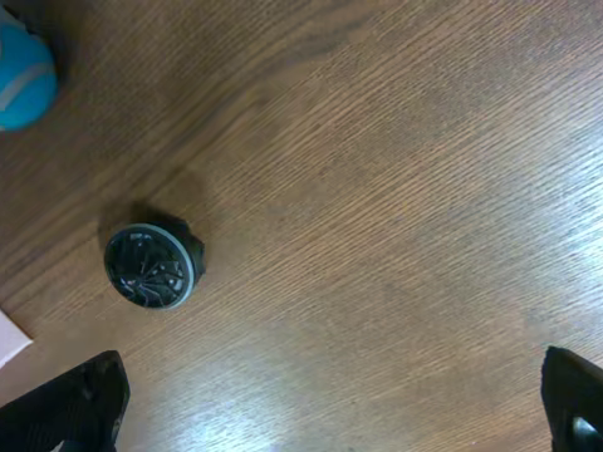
the point at (88, 134) behind the point at (510, 219) (depth): 3 centimetres
farthest of the point at (33, 407) and the point at (564, 155): The point at (564, 155)
depth to the point at (396, 398): 25 centimetres
viewer distance to the point at (520, 216): 20 centimetres
